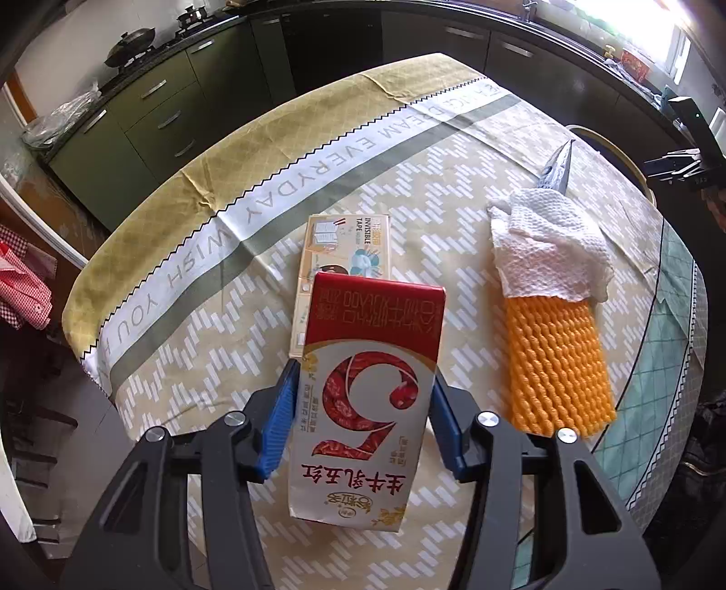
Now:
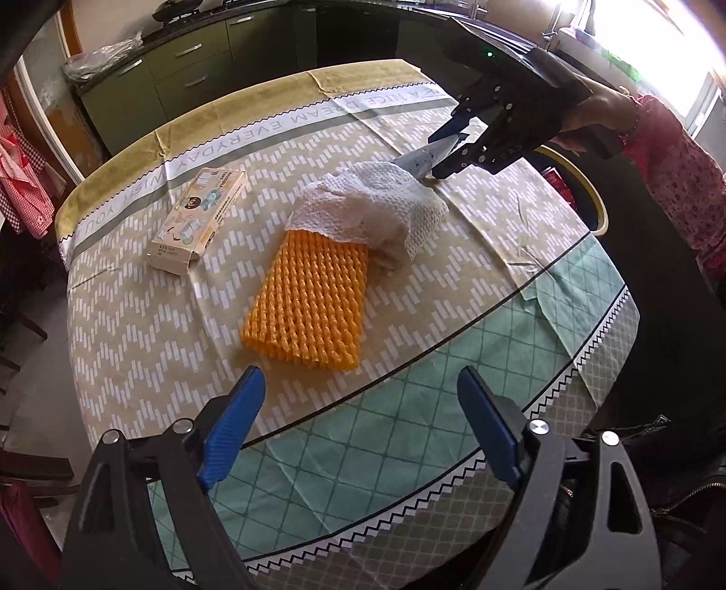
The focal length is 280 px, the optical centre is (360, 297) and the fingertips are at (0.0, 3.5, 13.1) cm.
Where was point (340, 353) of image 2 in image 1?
[610, 414]
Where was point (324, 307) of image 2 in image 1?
[590, 379]
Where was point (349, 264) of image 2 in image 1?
[588, 324]
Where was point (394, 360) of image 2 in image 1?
[616, 396]
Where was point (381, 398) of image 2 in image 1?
[615, 432]
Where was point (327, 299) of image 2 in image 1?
[589, 369]
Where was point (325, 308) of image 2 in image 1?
[591, 379]
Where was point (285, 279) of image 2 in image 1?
[544, 362]
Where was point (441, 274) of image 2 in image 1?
[617, 302]
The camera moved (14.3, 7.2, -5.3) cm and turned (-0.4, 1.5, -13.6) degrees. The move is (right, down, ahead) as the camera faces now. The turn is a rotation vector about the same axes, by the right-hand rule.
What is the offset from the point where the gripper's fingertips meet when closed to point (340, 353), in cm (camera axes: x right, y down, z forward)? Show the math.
In image 1: (610, 414)
Lens distortion: too large to triangulate
Estimated depth ≈ 16.7 cm
Right of the camera = (x - centre x) · depth / focal length = (340 - 360) · 16.7 / 280 = -1.2 cm
Down from the camera = (y - centre y) · depth / focal length = (353 - 297) · 16.7 / 280 = 3.3 cm
From the fingertips = (right, down, depth) - fingertips = (-1.2, 3.3, 16.7) - (0.0, 3.5, 13.1) = (-1.2, -0.2, 3.6) cm
Would the fingertips close on that exact spot? no
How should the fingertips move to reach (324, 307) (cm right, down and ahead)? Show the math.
In image 1: (590, 379)
Lens distortion: too large to triangulate
Estimated depth ≈ 17.8 cm
Right of the camera = (x - centre x) · depth / focal length = (324 - 360) · 17.8 / 280 = -2.3 cm
Down from the camera = (y - centre y) · depth / focal length = (307 - 297) · 17.8 / 280 = 0.6 cm
From the fingertips = (right, down, depth) - fingertips = (-2.3, 0.6, 17.8) - (0.0, 3.5, 13.1) = (-2.3, -2.9, 4.7) cm
Would the fingertips close on that exact spot? no
